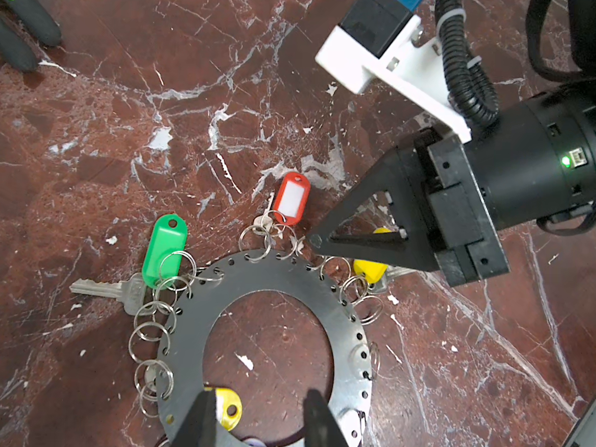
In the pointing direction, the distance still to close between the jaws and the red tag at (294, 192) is 0.18 m.
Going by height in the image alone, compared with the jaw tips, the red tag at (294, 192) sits higher.
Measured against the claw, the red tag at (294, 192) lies right.
